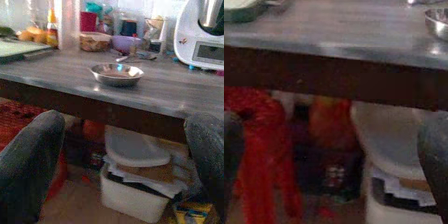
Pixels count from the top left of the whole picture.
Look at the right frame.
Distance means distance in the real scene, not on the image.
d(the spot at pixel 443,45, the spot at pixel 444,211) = 0.414 m
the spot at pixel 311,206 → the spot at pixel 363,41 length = 0.768 m
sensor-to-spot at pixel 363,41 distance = 0.458 m
